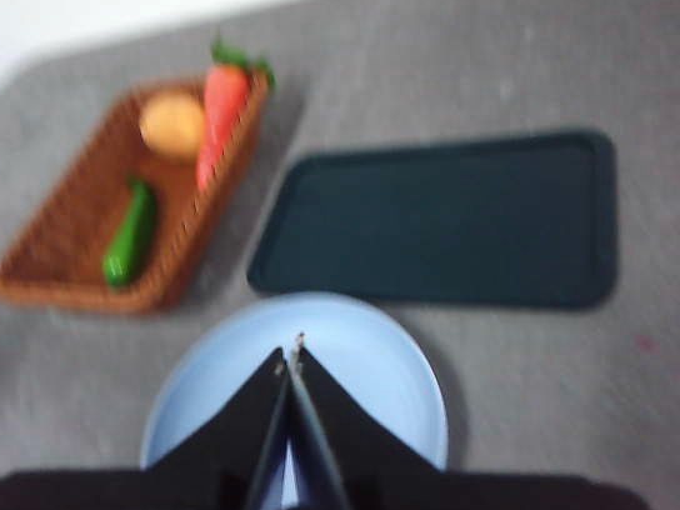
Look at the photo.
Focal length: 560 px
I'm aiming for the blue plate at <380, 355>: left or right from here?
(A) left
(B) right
B
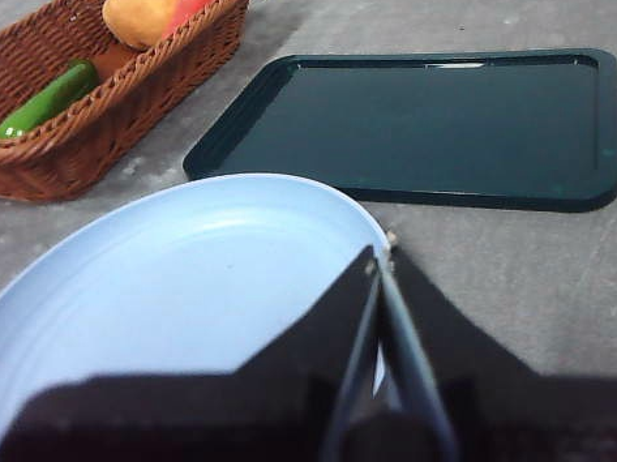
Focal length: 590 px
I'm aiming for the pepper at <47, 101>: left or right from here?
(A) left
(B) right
A
